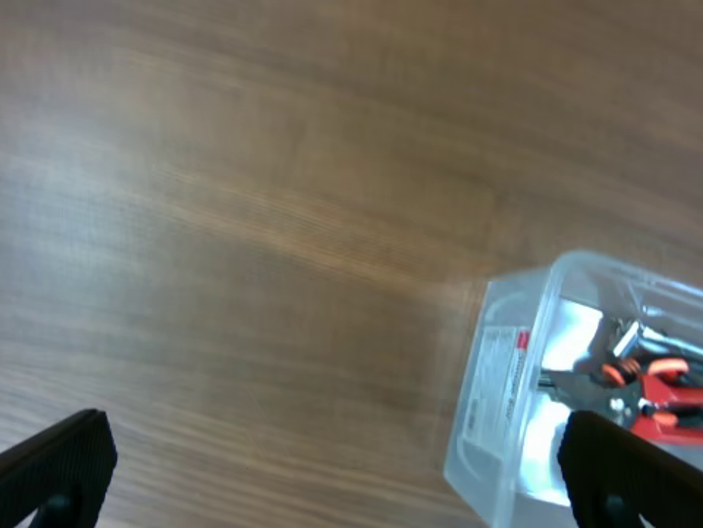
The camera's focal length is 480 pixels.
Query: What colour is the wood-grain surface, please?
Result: The wood-grain surface is brown.
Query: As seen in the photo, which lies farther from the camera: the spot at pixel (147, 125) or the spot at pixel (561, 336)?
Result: The spot at pixel (561, 336) lies farther out.
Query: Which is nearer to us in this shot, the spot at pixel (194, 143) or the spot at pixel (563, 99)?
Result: the spot at pixel (194, 143)
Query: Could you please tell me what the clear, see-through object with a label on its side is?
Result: It is a transparent plastic container with some tools inside.
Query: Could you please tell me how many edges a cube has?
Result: Twelve edges
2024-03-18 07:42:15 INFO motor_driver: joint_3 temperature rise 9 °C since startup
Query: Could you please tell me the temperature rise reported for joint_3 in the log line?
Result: 9 °C
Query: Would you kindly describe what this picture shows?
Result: A clear plastic bin holding red-and-black handled tools sits at the right on a brown wood-grain surface, with two black gripper fingers at the lower edges of the view.
